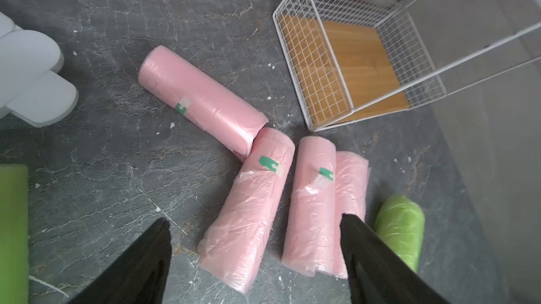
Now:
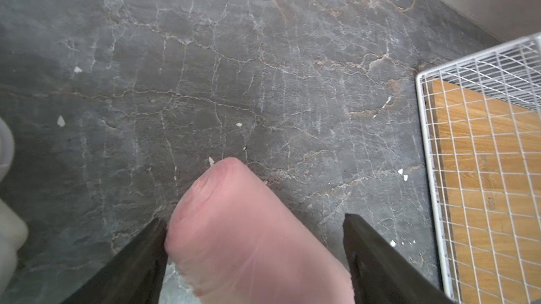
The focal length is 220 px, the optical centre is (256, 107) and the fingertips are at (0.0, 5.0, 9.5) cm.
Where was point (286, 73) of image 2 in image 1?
[187, 22]
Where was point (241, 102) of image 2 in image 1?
[164, 38]
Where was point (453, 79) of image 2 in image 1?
[294, 13]
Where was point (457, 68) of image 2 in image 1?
[285, 4]
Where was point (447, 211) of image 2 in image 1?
[300, 77]
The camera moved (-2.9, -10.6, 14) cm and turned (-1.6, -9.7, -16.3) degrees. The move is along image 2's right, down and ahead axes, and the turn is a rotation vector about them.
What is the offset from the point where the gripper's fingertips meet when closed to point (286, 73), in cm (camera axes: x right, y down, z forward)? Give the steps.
Match in image 1: (187, 22)
Lens distortion: small, but non-square pixels can throw off triangulation
Depth by eye ≈ 15.7 cm
Right of the camera = (x − centre x) × depth / focal length = (286 − 256) × 15.7 / 220 = 2.1 cm
Down from the camera = (y − centre y) × depth / focal length = (73 − 107) × 15.7 / 220 = -2.4 cm
Offset = (right, down, depth) − fingertips = (2.1, -2.4, 15.7) − (0.0, 5.0, 9.5) = (2.1, -7.4, 6.2) cm
Between the fingers? no
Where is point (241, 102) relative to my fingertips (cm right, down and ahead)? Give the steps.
Match in image 1: (164, 38)
Lens distortion: small, but non-square pixels can throw off triangulation
Depth by eye ≈ 13.8 cm
Right of the camera = (x − centre x) × depth / focal length = (241 − 256) × 13.8 / 220 = -0.9 cm
Down from the camera = (y − centre y) × depth / focal length = (102 − 107) × 13.8 / 220 = -0.3 cm
Offset = (right, down, depth) − fingertips = (-0.9, -0.3, 13.8) − (0.0, 5.0, 9.5) = (-0.9, -5.3, 4.3) cm
Between the fingers? no
